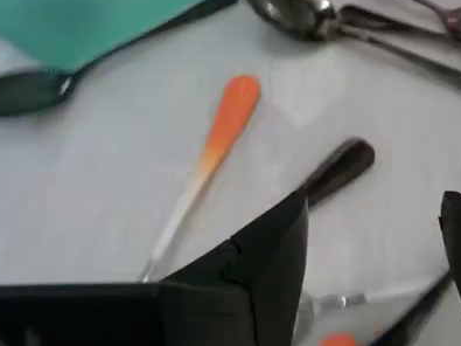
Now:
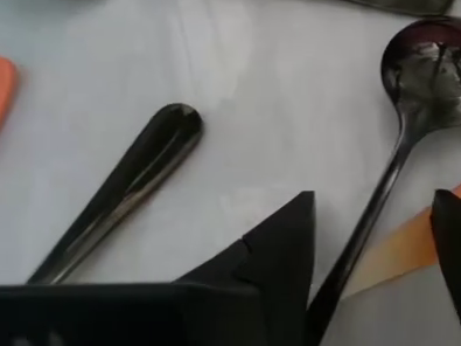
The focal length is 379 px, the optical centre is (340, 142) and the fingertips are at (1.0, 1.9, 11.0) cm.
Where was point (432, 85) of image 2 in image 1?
out of view
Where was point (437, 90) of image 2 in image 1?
out of view
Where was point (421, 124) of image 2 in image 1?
out of view
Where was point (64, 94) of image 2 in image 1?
[286, 112]
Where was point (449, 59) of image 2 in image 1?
out of view
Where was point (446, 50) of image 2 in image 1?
out of view
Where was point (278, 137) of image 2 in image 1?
[421, 180]
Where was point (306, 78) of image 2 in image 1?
[446, 145]
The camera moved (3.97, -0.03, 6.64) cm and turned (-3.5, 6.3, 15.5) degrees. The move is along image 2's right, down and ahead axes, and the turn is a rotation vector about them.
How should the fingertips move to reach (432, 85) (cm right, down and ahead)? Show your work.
Match in image 1: out of view, so can't triangulate
Depth ≈ 10.1 cm
Right of the camera = (x − centre x) × depth / focal length = (432 − 340) × 10.1 / 379 = 2.5 cm
Down from the camera = (y − centre y) × depth / focal length = (85 − 142) × 10.1 / 379 = -1.5 cm
From the fingertips = (right, down, depth) − fingertips = (2.5, -1.5, 10.1) − (1.0, 1.9, 11.0) = (1.5, -3.4, -0.9) cm
Is that point where the fingertips would close? no
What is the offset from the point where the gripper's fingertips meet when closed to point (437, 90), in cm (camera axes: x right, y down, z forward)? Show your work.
Match in image 1: out of view, so can't triangulate
Depth ≈ 10.1 cm
Right of the camera = (x − centre x) × depth / focal length = (437 − 340) × 10.1 / 379 = 2.6 cm
Down from the camera = (y − centre y) × depth / focal length = (90 − 142) × 10.1 / 379 = -1.4 cm
From the fingertips = (right, down, depth) − fingertips = (2.6, -1.4, 10.1) − (1.0, 1.9, 11.0) = (1.6, -3.3, -0.9) cm
Is that point where the fingertips would close? no
